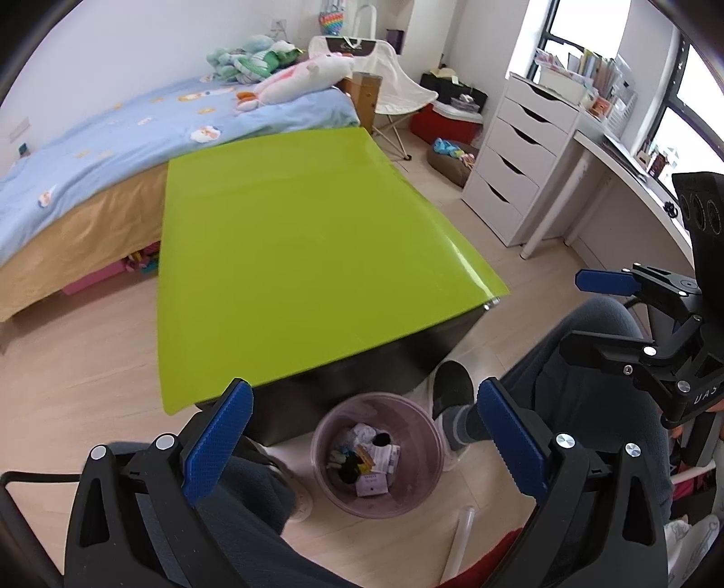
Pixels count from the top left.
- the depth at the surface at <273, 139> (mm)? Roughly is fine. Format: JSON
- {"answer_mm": 542}
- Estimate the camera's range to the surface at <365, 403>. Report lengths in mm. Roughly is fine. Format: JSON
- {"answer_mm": 458}
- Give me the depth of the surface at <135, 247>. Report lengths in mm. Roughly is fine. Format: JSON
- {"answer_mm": 591}
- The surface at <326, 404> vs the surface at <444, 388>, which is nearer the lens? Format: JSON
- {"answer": "surface at <326, 404>"}
